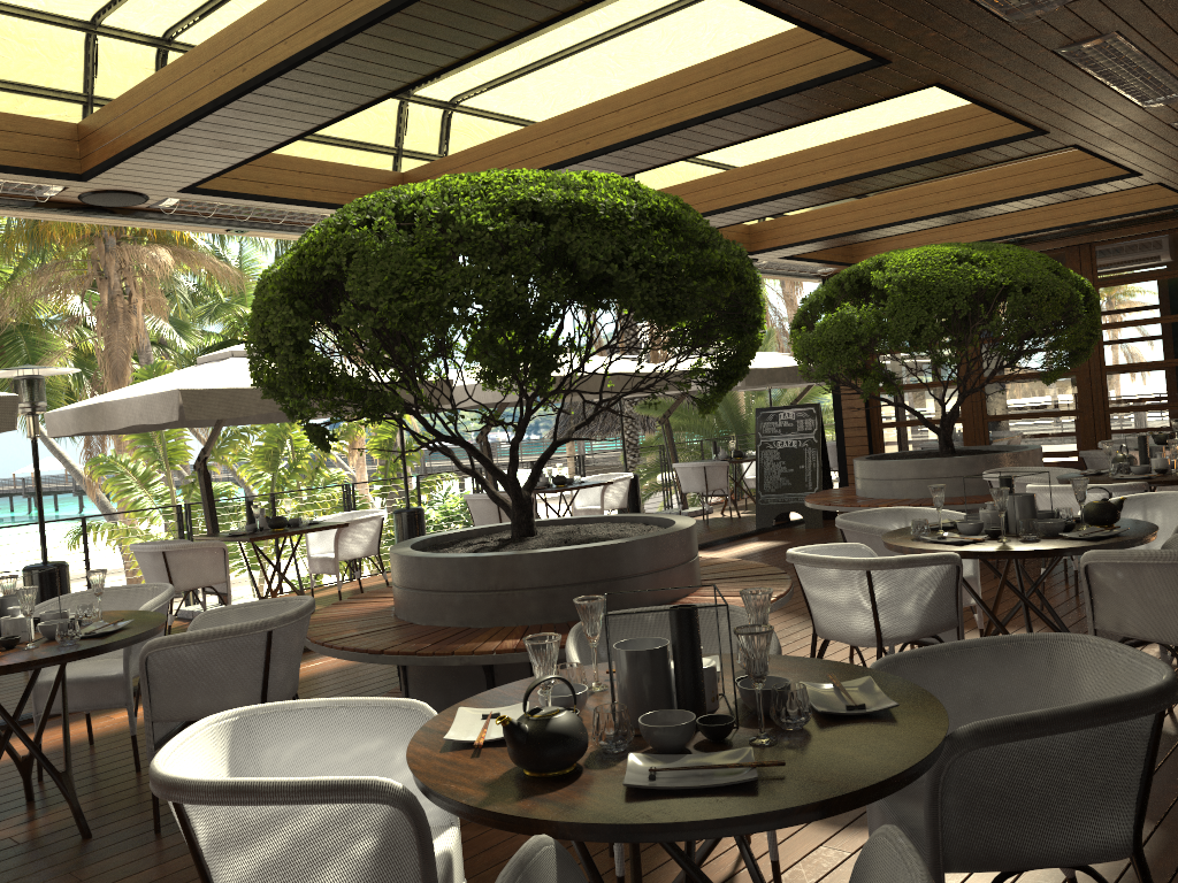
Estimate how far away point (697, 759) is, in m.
1.869
